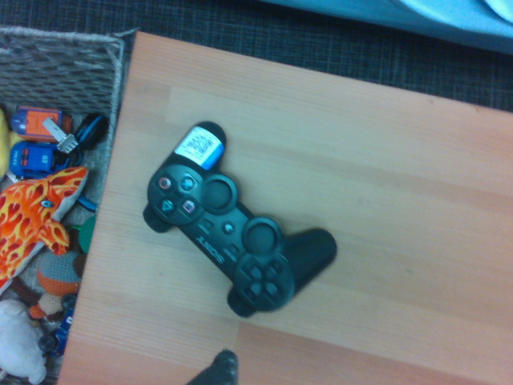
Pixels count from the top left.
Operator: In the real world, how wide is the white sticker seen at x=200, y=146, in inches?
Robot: It measures about 1.2 in.
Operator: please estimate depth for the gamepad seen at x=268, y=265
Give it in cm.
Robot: It's 35.9 cm away.
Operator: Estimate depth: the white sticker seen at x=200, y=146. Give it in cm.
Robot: 37.8 cm or so.
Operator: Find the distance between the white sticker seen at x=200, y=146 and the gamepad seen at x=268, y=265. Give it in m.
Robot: That's roughly 0.105 m.
